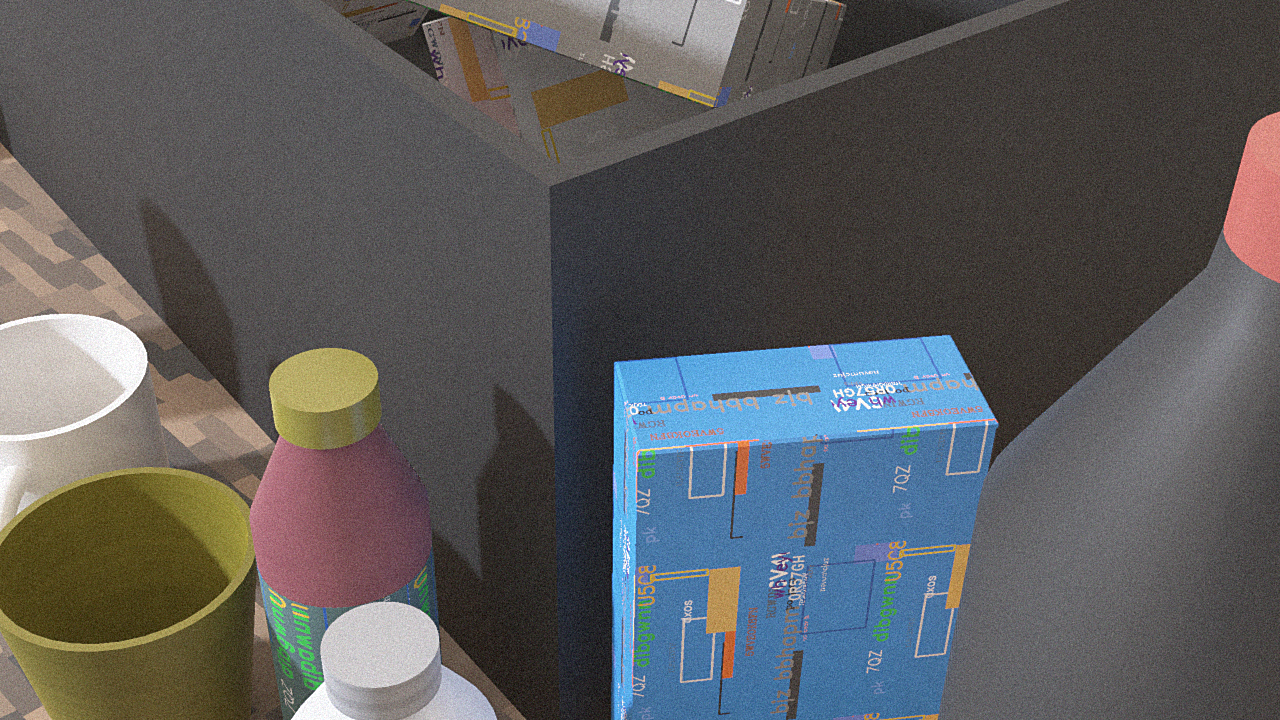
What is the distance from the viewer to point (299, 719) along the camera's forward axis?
1.391 ft

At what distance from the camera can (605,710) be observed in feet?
1.764

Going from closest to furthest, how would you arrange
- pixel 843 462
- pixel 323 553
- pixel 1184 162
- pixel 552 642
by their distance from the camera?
pixel 843 462, pixel 323 553, pixel 552 642, pixel 1184 162

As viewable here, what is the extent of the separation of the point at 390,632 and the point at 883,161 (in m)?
0.206

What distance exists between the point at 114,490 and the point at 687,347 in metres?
0.200

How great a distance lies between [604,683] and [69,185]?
1.378ft

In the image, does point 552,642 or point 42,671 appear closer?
point 42,671

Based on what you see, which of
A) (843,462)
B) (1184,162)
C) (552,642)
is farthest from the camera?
(1184,162)

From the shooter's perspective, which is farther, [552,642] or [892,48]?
[552,642]

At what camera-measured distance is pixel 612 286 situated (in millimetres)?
437

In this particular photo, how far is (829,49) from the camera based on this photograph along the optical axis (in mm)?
775

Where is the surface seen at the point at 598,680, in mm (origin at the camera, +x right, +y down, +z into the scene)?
(-14, 106, 526)

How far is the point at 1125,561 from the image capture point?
0.831 ft

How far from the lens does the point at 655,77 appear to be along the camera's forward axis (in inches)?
24.66

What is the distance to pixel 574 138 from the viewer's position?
2.520 ft

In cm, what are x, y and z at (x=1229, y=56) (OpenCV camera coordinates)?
(21.7, -11.2, 58.4)

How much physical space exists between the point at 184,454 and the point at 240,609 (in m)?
0.186

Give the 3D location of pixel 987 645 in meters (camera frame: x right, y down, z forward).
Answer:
(0.061, 0.050, 0.281)

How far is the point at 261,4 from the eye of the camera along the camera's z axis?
0.512 m

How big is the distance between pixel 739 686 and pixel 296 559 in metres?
0.131

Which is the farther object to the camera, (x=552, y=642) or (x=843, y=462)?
(x=552, y=642)

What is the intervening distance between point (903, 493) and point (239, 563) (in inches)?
8.90

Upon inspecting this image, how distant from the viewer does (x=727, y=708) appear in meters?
0.459
